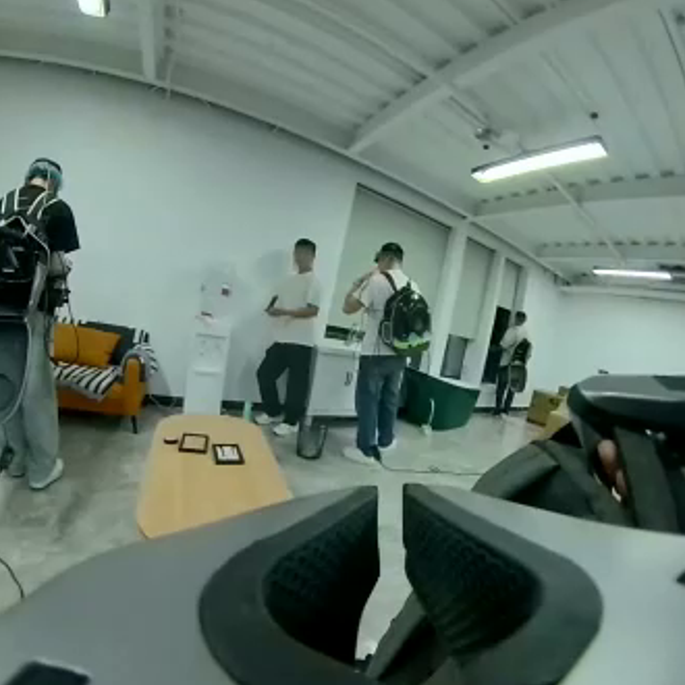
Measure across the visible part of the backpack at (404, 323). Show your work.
Physical size ~ 44.1 cm
Endpoints: (402, 356), (408, 283)
Size in pixels = sqrt((408 - 402)**2 + (356 - 283)**2) = 73 px
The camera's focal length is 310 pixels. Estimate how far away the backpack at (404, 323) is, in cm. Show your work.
Depth = focal length * physical size / size in pixels = 310 * 44.1 / 73 = 187.3 cm
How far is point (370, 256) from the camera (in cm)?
331.2
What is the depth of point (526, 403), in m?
5.088
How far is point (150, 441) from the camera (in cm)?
170.4
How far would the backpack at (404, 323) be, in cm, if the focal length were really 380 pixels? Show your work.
Depth = focal length * physical size / size in pixels = 380 * 44.1 / 73 = 229.6 cm
